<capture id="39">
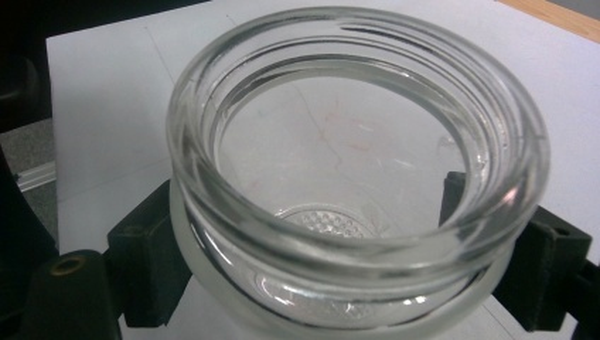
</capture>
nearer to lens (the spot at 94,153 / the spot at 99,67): the spot at 94,153
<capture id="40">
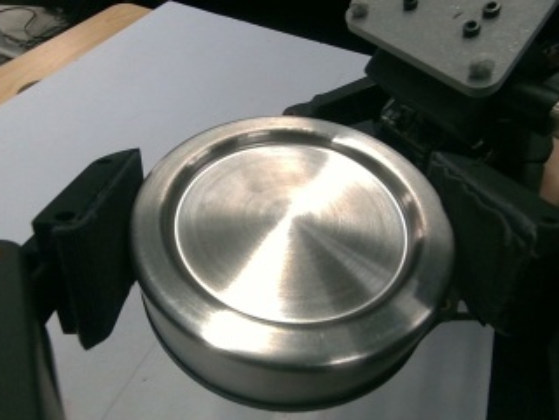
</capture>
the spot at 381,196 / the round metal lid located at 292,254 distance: 2.8 cm
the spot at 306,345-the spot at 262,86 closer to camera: the spot at 306,345
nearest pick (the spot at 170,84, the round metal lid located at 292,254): the round metal lid located at 292,254
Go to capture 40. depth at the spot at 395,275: 8.0 cm
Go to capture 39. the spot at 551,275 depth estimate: 6.7 cm
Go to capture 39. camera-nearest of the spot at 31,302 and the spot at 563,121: the spot at 31,302
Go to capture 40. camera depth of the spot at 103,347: 23.9 cm
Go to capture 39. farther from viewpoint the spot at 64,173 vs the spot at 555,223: the spot at 64,173
